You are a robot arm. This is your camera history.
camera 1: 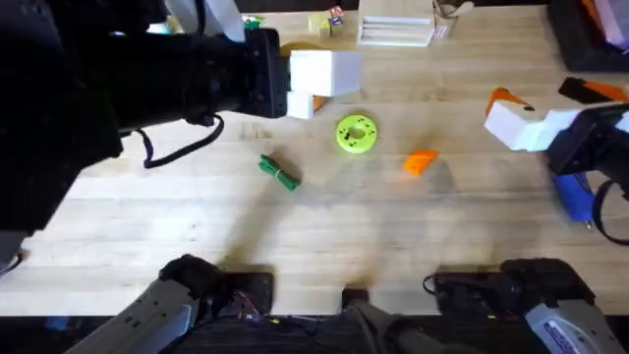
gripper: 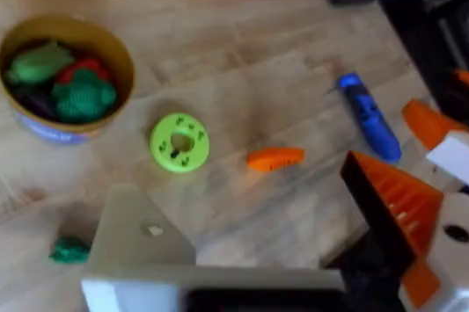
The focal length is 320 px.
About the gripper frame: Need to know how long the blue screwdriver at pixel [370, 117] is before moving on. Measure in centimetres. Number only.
21.9
